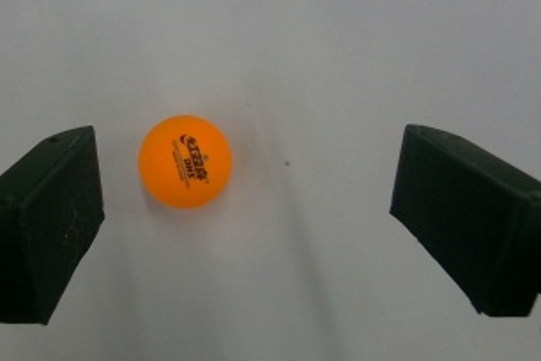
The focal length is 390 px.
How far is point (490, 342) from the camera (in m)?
0.165
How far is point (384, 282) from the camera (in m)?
0.172
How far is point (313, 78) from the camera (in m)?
0.192
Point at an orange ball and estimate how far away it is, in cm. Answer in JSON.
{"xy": [186, 151], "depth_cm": 14.8}
